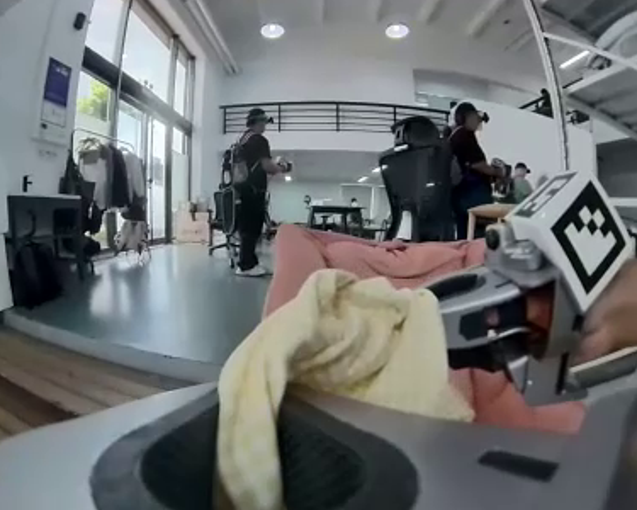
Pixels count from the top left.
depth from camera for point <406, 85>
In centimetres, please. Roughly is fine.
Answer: 594 centimetres
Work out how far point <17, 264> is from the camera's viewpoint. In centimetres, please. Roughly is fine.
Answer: 85 centimetres
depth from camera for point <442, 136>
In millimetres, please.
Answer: 1262 millimetres
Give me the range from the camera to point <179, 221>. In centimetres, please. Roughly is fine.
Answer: 443 centimetres
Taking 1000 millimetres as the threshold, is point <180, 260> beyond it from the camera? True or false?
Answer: true
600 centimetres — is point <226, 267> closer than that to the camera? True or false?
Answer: true
